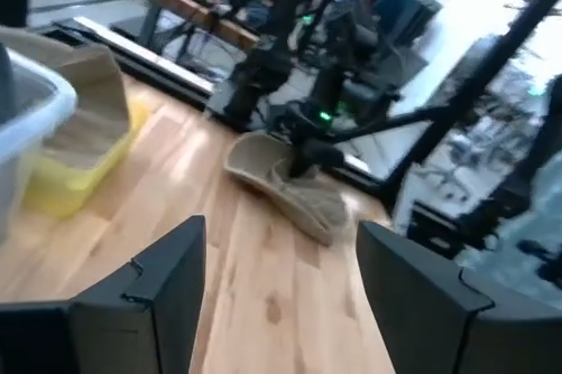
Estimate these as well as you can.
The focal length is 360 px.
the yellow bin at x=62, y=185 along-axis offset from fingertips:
0.23 meters.
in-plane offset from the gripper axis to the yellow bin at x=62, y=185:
Left 0.21 meters, down 0.07 meters.
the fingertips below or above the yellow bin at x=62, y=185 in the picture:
Below.
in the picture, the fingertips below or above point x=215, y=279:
Above.
